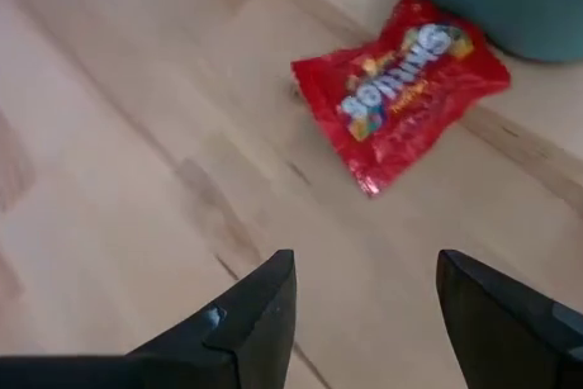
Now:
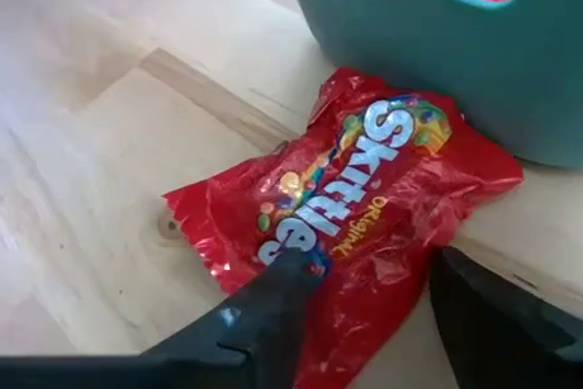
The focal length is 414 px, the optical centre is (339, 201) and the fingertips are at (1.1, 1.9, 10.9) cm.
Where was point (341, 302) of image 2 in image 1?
[389, 141]
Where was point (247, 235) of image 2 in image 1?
[337, 92]
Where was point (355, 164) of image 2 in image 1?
[410, 60]
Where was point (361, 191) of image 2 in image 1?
[412, 76]
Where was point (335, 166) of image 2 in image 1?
[397, 60]
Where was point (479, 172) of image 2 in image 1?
[485, 76]
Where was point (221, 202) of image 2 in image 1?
[322, 71]
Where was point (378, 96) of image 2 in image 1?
[429, 21]
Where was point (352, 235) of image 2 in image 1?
[403, 100]
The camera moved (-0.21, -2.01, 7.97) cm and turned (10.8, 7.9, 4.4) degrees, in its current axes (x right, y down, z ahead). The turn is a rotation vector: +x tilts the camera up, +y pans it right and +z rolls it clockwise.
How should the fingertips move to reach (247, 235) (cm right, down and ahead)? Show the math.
Same point in image 1: (337, 92)
Lens distortion: small
Without the rotation = (337, 92) rotated by (-10.8, -7.9, -4.4) degrees = (275, 174)
Disparity in y = 174 - 235 = -61 px
Pixels from centre = 174 - 201 = -27 px
Depth = (focal length * move down - pixels from centre * move ahead) / disparity = (414 * (-2.01) - (-27) * 7.97) / (-61) = (-832.14 - (-215.19)) / (-61) = -616.95 / (-61) = 10.1 cm
Right of the camera = (x - centre x) * depth / focal length = (247 - 339) * 10.1 / 414 = -2.2 cm
Down from the camera = (y - centre y) * depth / focal length = (235 - 201) * 10.1 / 414 = 0.8 cm
Offset = (right, down, depth) - fingertips = (-2.2, 0.8, 10.1) - (1.1, 1.9, 10.9) = (-3.3, -1.1, -0.8) cm
If I closed now, would that point be between the fingertips? maybe
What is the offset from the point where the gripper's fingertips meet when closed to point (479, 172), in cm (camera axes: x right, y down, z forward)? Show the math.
Same point in image 1: (485, 76)
Lens distortion: small
Without the rotation = (485, 76) rotated by (-10.8, -7.9, -4.4) degrees = (413, 153)
Disparity in x = 413 - 479 = -66 px
Pixels from centre = 413 - 339 = 74 px
Depth = (focal length * move right - pixels from centre * move ahead) / disparity = (414 * (-0.21) - 74 * 7.97) / (-66) = (-86.94 - 589.78) / (-66) = -676.72 / (-66) = 10.3 cm
Right of the camera = (x - centre x) * depth / focal length = (479 - 339) * 10.3 / 414 = 3.5 cm
Down from the camera = (y - centre y) * depth / focal length = (172 - 201) * 10.3 / 414 = -0.7 cm
Offset = (right, down, depth) - fingertips = (3.5, -0.7, 10.3) - (1.1, 1.9, 10.9) = (2.4, -2.6, -0.6) cm
If I closed now, would that point be between the fingertips? no
